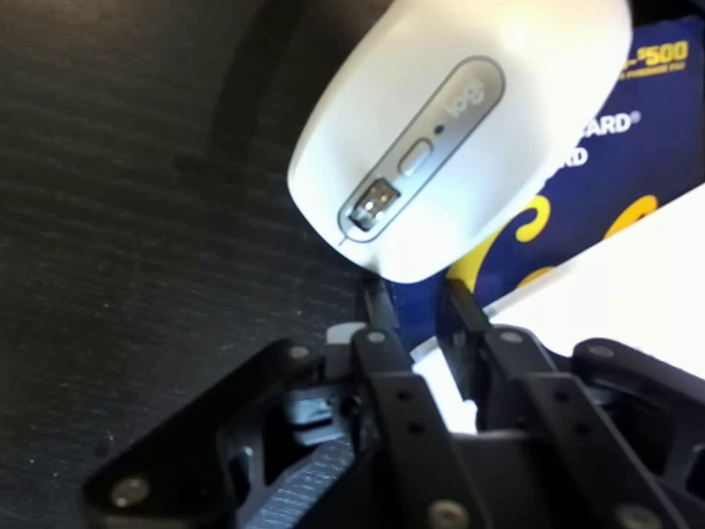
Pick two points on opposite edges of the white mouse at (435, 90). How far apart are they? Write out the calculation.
True size ≈ 5.7 cm
Edge pixels: (364, 37), (549, 176)
Apparent size = √((549 − 364)² + (176 − 37)²) = 231 px
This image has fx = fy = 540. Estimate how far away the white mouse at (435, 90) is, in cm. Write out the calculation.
Distance from the camera = focal length × true size ÷ apparent size = 540 × 5.7 ÷ 231 = 13.3 cm
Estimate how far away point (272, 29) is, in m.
0.16
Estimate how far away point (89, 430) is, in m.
0.20
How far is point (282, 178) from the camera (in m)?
0.17
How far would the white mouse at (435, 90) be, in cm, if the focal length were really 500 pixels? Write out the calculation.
Distance from the camera = focal length × true size ÷ apparent size = 500 × 5.7 ÷ 231 = 12.3 cm
